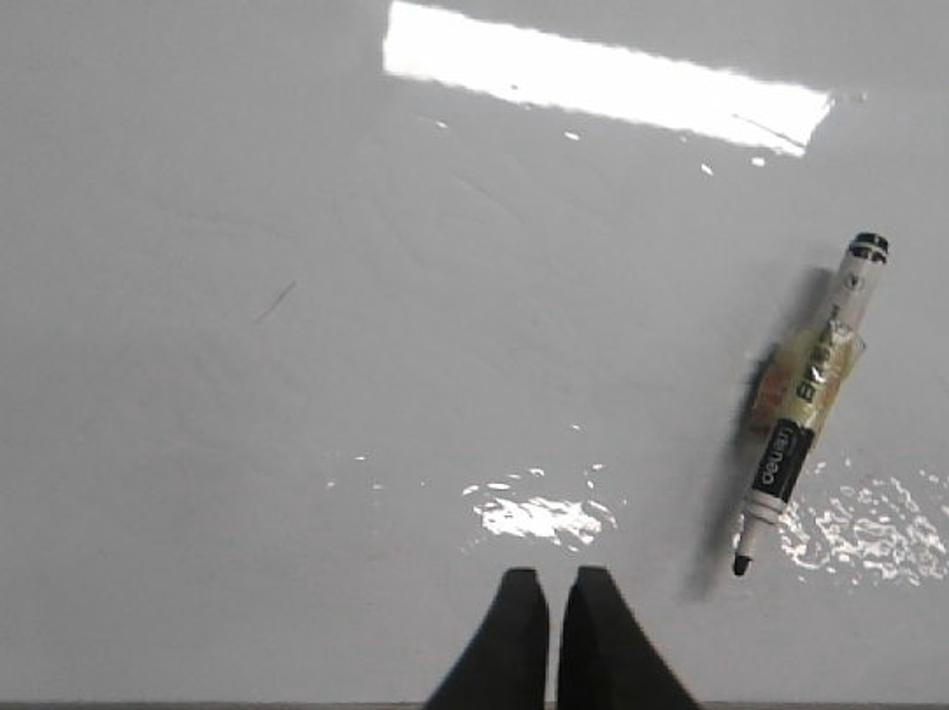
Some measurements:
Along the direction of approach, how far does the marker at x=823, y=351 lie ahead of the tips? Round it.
0.19 meters
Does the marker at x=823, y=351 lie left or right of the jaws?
right
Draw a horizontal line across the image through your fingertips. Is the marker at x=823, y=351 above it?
yes
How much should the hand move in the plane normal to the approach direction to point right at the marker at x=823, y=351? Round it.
0.09 meters right and 0.02 meters down
